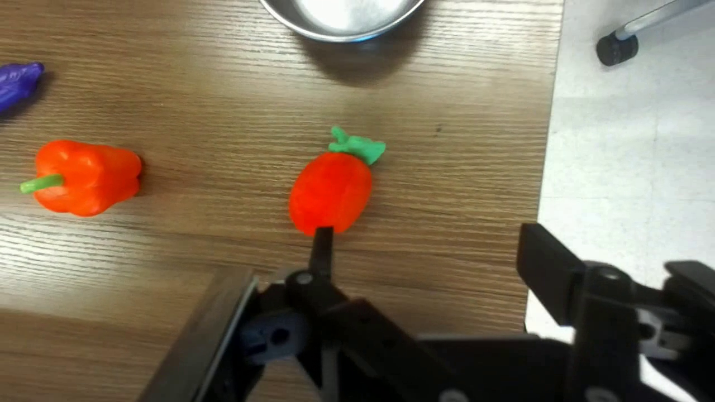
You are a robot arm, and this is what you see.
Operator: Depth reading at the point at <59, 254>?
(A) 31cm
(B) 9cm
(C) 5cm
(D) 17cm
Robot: A
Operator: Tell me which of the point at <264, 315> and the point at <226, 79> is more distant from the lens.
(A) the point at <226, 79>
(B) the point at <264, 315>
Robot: A
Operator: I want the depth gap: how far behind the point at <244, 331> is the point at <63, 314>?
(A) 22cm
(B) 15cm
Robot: A
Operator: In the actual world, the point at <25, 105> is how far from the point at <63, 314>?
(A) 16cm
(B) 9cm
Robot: A
